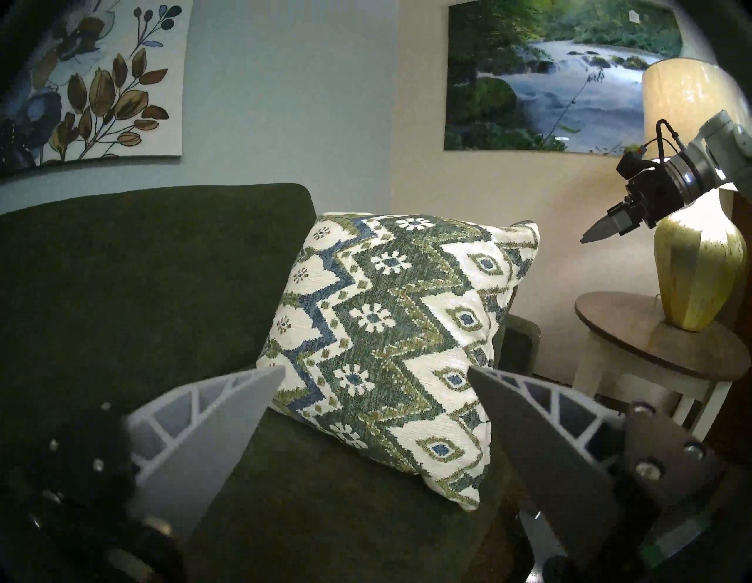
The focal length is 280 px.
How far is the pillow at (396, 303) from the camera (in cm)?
40.4
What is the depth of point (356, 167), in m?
1.461
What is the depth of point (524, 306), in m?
1.476
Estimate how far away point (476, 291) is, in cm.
37.9
